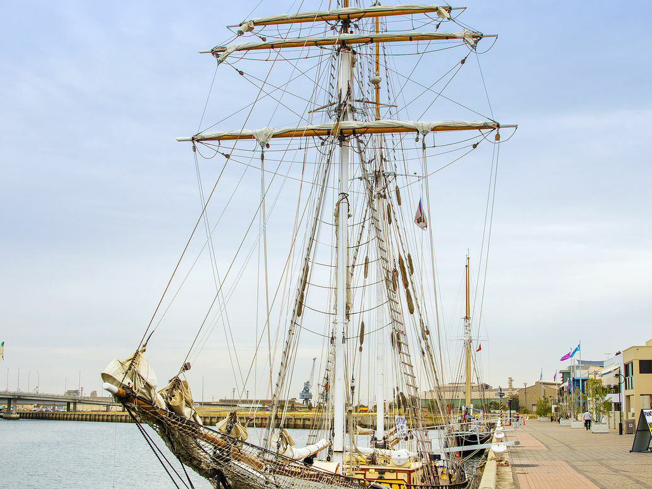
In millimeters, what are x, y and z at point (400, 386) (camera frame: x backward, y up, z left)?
(-25992, -5047, -2633)

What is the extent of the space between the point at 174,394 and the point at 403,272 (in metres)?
12.6

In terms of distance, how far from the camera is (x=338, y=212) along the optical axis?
19.3 m

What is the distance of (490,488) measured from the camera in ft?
52.1

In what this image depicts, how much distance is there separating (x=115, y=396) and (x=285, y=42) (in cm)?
1386

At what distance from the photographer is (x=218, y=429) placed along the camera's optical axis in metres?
12.9

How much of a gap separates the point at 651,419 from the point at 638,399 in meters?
38.3

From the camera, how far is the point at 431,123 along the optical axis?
2179 cm

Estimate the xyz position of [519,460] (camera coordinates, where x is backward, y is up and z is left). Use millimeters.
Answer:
(-27885, -8290, -7438)

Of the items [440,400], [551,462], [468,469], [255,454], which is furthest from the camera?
[468,469]

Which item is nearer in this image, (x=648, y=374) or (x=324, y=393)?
(x=324, y=393)

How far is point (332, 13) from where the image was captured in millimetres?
21415

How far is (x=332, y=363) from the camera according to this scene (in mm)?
21139

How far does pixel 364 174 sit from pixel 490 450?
523 inches

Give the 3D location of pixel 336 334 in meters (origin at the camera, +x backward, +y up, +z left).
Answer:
(-19.00, -2.35, -0.26)

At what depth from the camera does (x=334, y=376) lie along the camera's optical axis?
18.1m

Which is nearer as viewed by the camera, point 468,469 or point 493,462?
point 493,462

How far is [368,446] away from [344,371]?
10080mm

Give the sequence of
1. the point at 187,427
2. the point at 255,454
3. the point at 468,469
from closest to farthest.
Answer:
the point at 187,427
the point at 255,454
the point at 468,469

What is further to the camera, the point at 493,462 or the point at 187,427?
the point at 493,462

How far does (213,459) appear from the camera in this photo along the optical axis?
1217 centimetres

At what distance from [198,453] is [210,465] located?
41 cm

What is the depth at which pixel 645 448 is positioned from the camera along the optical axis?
95.1ft
